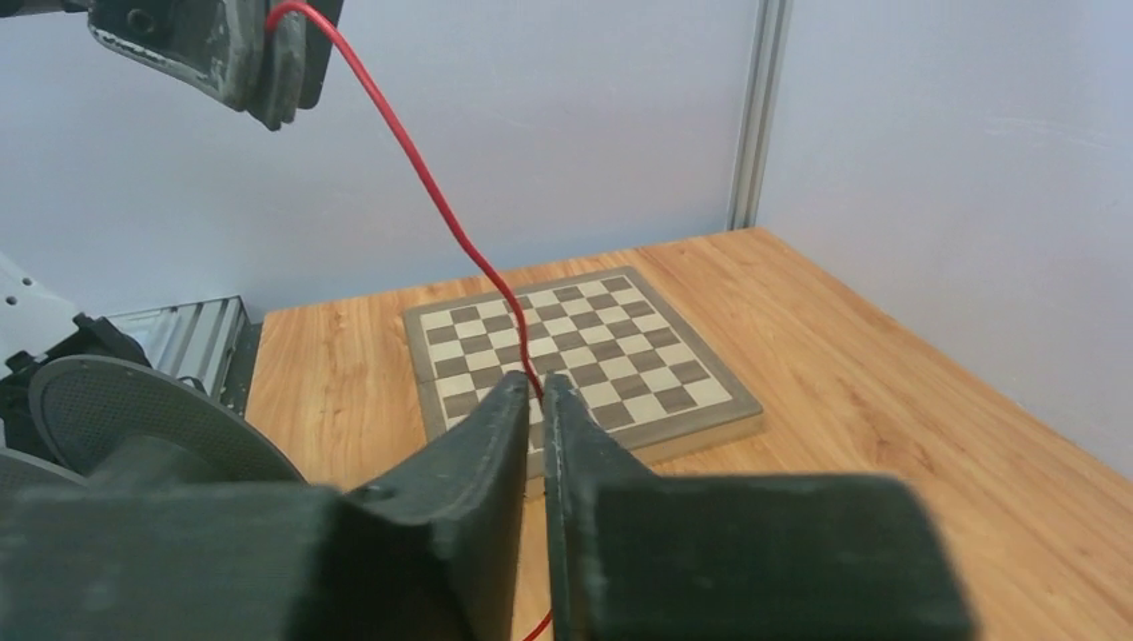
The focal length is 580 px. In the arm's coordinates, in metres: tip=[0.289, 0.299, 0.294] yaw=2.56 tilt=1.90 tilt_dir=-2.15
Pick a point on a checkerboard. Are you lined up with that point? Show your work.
Checkerboard: pixel (576, 347)
Where the gripper would land, going straight down: below the image
Offset right in the image: about 0.017 m
Offset up in the image: about 0.369 m
Image right, in the arm's axes = (cos(yaw), sin(yaw)) = (cos(2.56), sin(2.56)) = (-0.836, 0.549)
Image up, in the arm's axes = (-sin(yaw), cos(yaw)) = (-0.549, -0.836)
Move = offset right * image right + offset up * image up = 0.017 * (-0.836, 0.549) + 0.369 * (-0.549, -0.836) = (-0.217, -0.299) m
Goal = tip + move = (0.289, 0.299) + (-0.217, -0.299) = (0.072, 0.000) m
Length of the move = sqrt((-0.217)^2 + (-0.299)^2) = 0.369 m
Lined up (within 0.02 m)? 0.369 >= 0.02, so no
